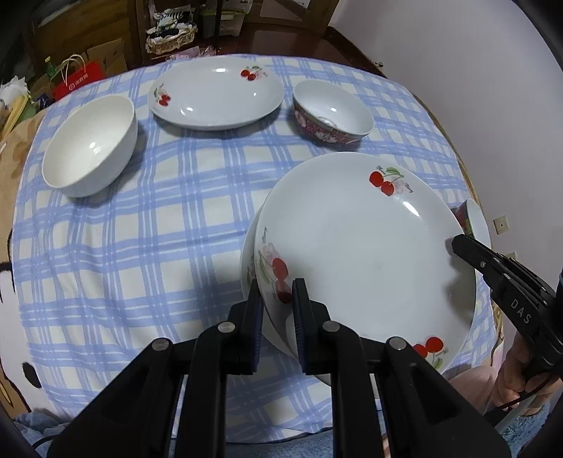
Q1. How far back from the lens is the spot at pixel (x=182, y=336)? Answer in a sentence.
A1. The estimated depth of the spot at pixel (x=182, y=336) from the camera is 7 inches.

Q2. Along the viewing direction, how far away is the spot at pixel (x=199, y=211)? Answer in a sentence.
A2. Looking through the camera, the spot at pixel (x=199, y=211) is about 8 inches away.

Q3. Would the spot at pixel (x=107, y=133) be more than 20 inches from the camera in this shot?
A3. no

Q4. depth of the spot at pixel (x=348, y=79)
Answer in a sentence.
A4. The distance between the lens and the spot at pixel (x=348, y=79) is 13 inches.

